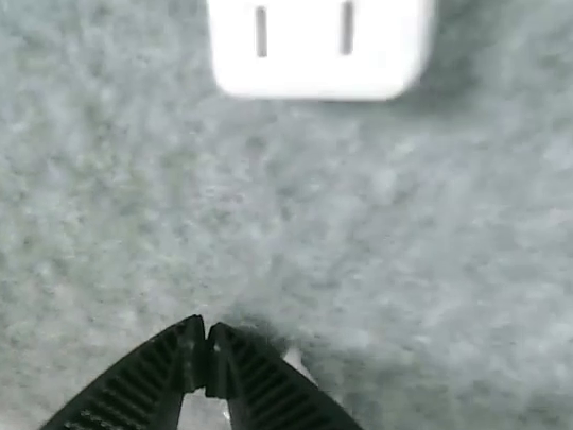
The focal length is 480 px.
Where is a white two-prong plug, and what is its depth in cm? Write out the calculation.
Location: (350, 50)
Endpoints: (211, 50), (430, 50)
Span in the image = 430 - 211 = 219 px
Actual span ≈ 3.1 cm
Depth = focal length × actual span / span in the image = 480 × 3.1 / 219 = 6.8 cm
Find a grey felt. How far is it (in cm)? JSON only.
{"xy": [88, 196], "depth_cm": 12.3}
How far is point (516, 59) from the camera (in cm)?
7.2
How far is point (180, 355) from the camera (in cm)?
10.8
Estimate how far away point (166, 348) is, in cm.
10.9
